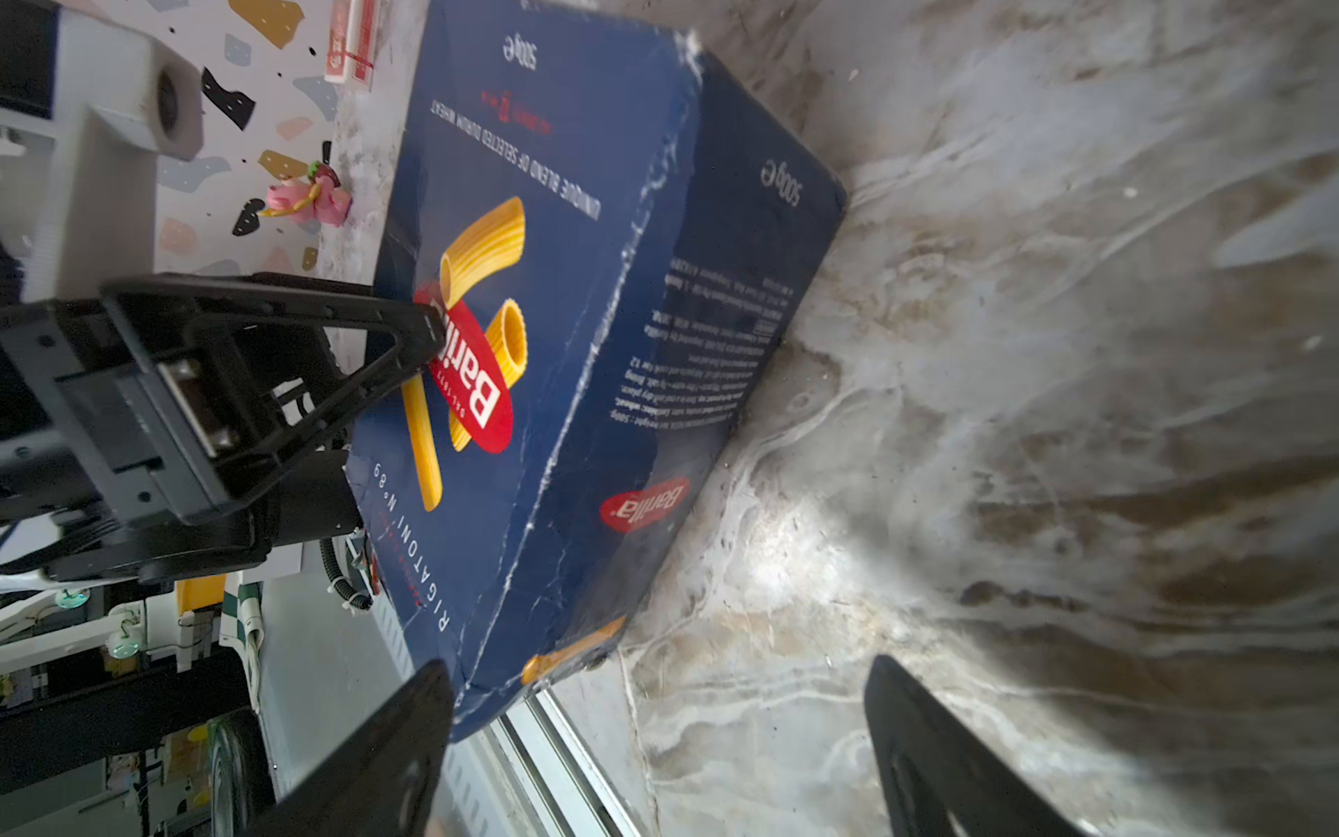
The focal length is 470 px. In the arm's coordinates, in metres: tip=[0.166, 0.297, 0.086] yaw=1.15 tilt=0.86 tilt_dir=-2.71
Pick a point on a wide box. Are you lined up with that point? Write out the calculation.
Wide box: pixel (611, 222)
Going straight down, the gripper lands at: (808, 600)
Offset right in the picture ~ -0.008 m
Offset up in the picture ~ 0.089 m
Picture right, in the arm's axes = (cos(yaw), sin(yaw)) = (cos(1.15), sin(1.15)) = (0.408, 0.913)
Picture up, in the arm's axes = (-sin(yaw), cos(yaw)) = (-0.913, 0.408)
Move = offset right * picture right + offset up * picture up = -0.008 * (0.408, 0.913) + 0.089 * (-0.913, 0.408) = (-0.085, 0.029) m
Goal = tip + move = (0.166, 0.297) + (-0.085, 0.029) = (0.081, 0.326) m
Length of the move = sqrt((-0.085)**2 + 0.029**2) = 0.090 m
Lined up (within 0.02 m)? 0.090 >= 0.02, so no
